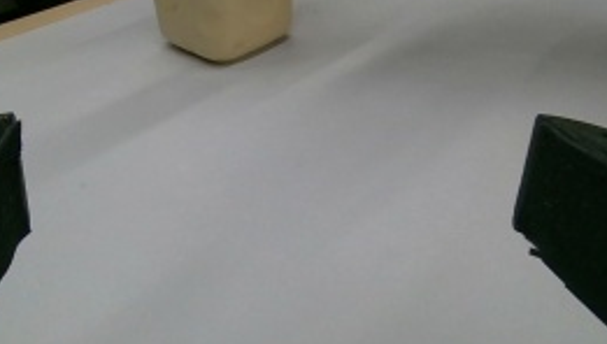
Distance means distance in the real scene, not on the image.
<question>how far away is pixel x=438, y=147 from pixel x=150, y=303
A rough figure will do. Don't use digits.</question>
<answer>Seventeen centimetres.</answer>
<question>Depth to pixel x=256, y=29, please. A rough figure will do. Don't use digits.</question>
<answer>Thirty-five centimetres.</answer>
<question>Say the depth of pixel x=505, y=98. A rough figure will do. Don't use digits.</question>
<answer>Thirty-two centimetres.</answer>
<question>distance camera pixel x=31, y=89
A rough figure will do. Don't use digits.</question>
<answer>Thirty-two centimetres.</answer>
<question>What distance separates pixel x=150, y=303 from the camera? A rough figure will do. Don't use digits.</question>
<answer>Nineteen centimetres.</answer>
